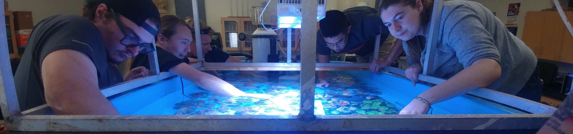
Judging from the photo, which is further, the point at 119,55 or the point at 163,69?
the point at 163,69

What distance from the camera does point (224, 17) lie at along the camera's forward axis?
4.41m

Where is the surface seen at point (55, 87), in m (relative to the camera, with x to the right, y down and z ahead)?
(-0.56, 0.05, 0.56)

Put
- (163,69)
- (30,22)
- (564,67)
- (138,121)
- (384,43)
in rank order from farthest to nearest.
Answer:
1. (564,67)
2. (30,22)
3. (384,43)
4. (163,69)
5. (138,121)

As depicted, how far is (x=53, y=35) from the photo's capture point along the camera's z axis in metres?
0.67

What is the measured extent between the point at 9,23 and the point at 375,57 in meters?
4.06

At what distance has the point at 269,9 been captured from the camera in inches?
104

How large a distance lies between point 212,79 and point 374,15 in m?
1.21

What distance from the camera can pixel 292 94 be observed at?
4.94 ft

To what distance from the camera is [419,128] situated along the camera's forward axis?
1.73 feet

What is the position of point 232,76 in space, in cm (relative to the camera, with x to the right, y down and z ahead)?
(-50, 9, 214)

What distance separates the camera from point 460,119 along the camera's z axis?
1.72ft

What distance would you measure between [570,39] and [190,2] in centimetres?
605

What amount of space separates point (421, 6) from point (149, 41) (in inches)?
50.4

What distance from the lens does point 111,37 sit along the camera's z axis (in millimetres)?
960

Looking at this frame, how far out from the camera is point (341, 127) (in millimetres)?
528

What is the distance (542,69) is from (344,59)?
294cm

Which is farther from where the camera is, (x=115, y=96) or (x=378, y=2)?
(x=378, y=2)

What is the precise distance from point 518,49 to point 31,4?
16.6ft

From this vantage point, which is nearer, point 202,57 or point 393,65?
point 202,57

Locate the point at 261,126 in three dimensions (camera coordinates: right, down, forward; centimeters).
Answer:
(-5, 13, 52)

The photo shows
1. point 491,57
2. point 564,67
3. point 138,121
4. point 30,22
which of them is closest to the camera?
point 138,121

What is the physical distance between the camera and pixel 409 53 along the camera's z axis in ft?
4.99
